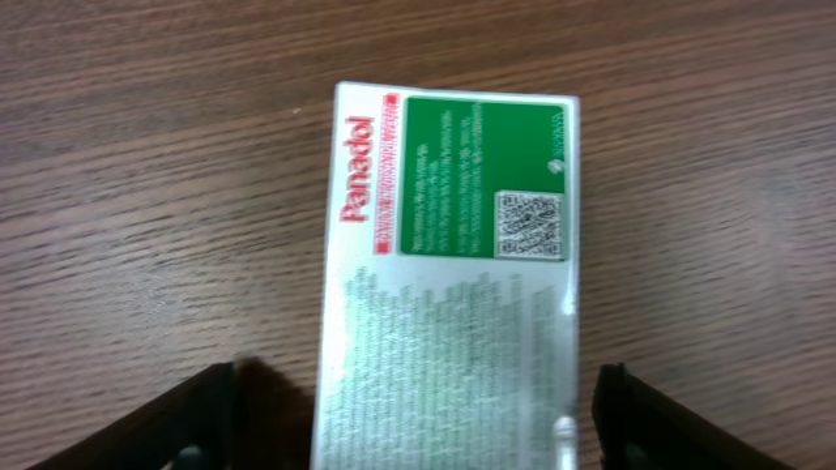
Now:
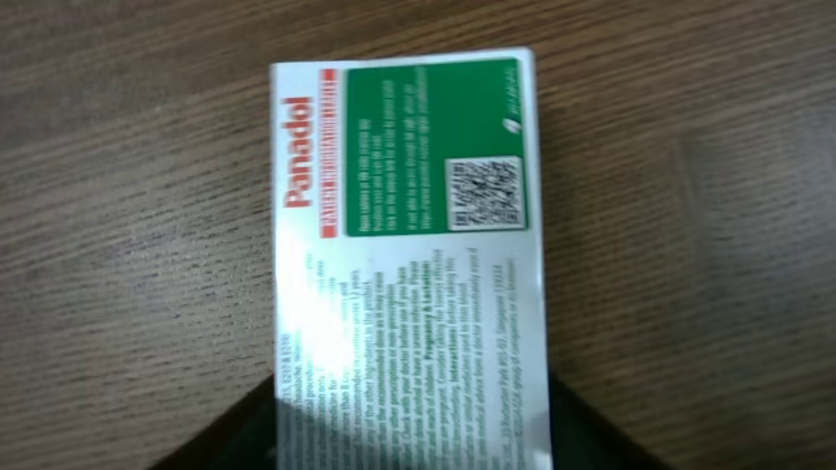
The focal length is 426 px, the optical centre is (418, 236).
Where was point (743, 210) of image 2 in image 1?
[812, 243]
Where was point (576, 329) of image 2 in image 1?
[676, 338]
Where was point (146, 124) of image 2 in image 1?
[288, 124]
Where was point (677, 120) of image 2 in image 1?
[759, 161]
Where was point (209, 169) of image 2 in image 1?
hidden
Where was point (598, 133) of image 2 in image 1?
[695, 168]
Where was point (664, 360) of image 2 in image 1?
[748, 369]
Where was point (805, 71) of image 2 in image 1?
out of view
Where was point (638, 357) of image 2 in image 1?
[727, 365]
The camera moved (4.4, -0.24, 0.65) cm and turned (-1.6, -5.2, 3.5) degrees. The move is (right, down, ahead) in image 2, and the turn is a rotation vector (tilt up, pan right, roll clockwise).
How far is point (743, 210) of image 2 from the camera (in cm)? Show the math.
In image 1: (812, 243)
Lens distortion: small
Corrected for the turn = (812, 243) rotated by (1.6, 5.2, -3.5) degrees = (890, 204)
Disparity in x = 890 - 743 = 147 px
Pixels from centre = 890 - 418 = 472 px
Depth = (focal length * move right - pixels from centre * move ahead) / disparity = (426 * 4.4 - 472 * 0.65) / 147 = (1874.4 - 306.8) / 147 = 1567.6 / 147 = 10.7 cm
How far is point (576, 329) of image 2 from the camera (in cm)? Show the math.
In image 1: (676, 338)
Lens distortion: small
Corrected for the turn = (676, 338) rotated by (1.6, 5.2, -3.5) degrees = (736, 313)
Disparity in x = 736 - 576 = 160 px
Pixels from centre = 736 - 418 = 318 px
Depth = (focal length * move right - pixels from centre * move ahead) / disparity = (426 * 4.4 - 318 * 0.65) / 160 = (1874.4 - 206.7) / 160 = 1667.7 / 160 = 10.4 cm
